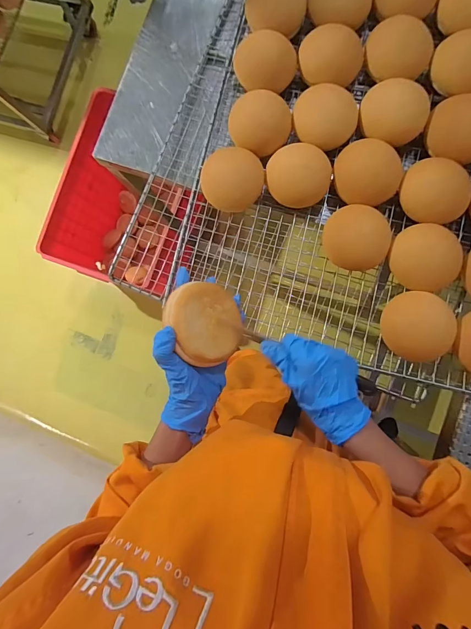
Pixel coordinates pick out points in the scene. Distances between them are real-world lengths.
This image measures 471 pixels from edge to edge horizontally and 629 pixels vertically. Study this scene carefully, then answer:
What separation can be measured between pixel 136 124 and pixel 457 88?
529 mm

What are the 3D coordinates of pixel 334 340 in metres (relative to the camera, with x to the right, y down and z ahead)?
(0.150, 0.039, 0.501)

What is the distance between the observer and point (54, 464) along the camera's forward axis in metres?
1.266

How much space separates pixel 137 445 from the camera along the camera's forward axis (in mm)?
412

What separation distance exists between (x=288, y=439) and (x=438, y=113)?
50.9cm

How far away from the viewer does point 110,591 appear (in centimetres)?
20.0

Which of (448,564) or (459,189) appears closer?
(448,564)

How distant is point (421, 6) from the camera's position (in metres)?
0.509

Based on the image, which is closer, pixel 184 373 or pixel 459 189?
pixel 184 373

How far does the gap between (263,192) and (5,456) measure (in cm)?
130.6

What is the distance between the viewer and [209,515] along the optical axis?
0.243m

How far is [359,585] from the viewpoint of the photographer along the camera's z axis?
18.5 centimetres

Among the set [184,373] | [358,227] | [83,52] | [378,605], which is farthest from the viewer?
[83,52]

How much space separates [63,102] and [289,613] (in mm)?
1986

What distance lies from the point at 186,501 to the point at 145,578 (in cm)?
5.6

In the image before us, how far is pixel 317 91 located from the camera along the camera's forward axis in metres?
0.492

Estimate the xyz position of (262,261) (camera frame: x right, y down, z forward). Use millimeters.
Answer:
(43, -85, 531)

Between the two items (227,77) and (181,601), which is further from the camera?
(227,77)

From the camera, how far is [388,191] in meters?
0.495

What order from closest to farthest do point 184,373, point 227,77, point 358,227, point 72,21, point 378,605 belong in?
1. point 378,605
2. point 184,373
3. point 358,227
4. point 227,77
5. point 72,21

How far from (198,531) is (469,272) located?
1.576 feet

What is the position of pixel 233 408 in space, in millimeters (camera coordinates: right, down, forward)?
(-4, 139, 493)

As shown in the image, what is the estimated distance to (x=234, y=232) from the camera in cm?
53.8
